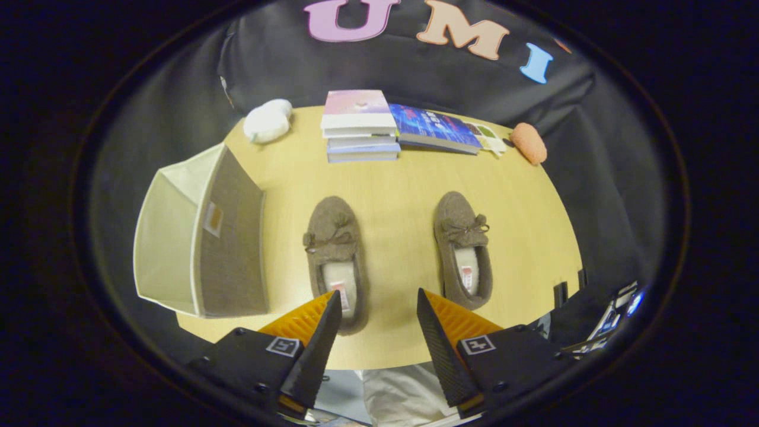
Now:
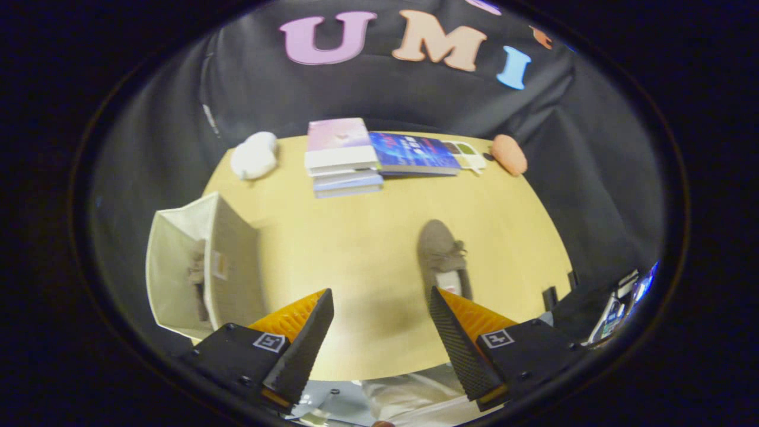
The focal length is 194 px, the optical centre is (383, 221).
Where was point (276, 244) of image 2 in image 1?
[280, 207]
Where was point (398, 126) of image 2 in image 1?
[418, 104]
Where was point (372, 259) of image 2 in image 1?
[384, 228]
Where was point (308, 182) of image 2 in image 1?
[321, 147]
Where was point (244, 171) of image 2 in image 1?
[255, 134]
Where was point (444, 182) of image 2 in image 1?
[463, 159]
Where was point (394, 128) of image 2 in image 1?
[415, 105]
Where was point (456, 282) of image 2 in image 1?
[473, 262]
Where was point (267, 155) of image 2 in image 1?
[280, 119]
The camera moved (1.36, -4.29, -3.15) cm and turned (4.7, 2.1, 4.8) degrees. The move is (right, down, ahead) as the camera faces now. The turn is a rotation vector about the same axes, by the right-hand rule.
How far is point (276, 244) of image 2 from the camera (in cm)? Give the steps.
Same point in image 1: (280, 207)
Lens distortion: too large to triangulate
Depth by eye: about 37.6 cm
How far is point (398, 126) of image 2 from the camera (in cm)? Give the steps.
Same point in image 1: (418, 104)
Lens distortion: too large to triangulate
Depth by eye: about 76.1 cm
